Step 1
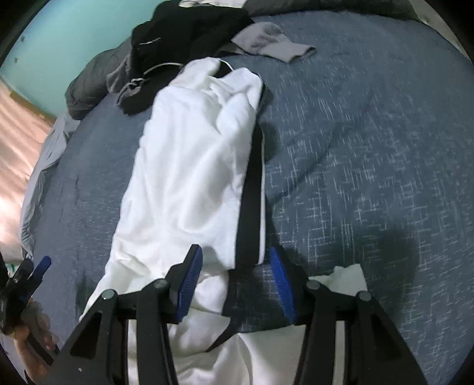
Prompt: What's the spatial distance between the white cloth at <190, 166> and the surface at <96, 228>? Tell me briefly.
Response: Estimated: 0.252m.

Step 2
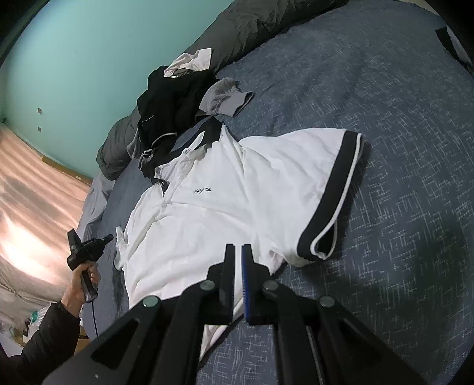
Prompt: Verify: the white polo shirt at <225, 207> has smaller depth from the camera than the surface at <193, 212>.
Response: Yes.

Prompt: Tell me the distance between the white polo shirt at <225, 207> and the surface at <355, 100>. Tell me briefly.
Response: 0.225m

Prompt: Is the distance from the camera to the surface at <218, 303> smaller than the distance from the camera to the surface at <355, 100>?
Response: Yes.

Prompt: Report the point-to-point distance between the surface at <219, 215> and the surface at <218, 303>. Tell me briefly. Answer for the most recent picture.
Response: About 0.169m.

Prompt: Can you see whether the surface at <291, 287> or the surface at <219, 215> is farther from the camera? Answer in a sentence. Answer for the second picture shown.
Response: The more distant is the surface at <219, 215>.

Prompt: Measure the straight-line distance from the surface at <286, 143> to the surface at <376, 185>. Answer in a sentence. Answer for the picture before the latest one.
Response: My estimate is 0.094m.

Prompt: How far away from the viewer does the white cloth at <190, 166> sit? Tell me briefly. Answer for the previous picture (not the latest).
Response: Looks like 0.143m.

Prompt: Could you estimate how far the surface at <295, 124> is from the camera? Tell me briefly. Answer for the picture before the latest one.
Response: 0.173m from the camera.

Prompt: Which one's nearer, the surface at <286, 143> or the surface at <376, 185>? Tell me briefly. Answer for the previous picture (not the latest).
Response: Looks like the surface at <376, 185>.

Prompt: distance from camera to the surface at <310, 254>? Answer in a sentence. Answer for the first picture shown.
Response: I'd estimate 0.129m.

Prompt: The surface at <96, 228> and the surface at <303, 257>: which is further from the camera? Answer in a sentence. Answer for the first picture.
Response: The surface at <96, 228> is the more distant one.

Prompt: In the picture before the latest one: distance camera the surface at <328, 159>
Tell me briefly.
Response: Approximately 0.147m.

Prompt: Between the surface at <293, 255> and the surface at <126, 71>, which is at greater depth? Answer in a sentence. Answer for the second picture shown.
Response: The surface at <126, 71> is more distant.

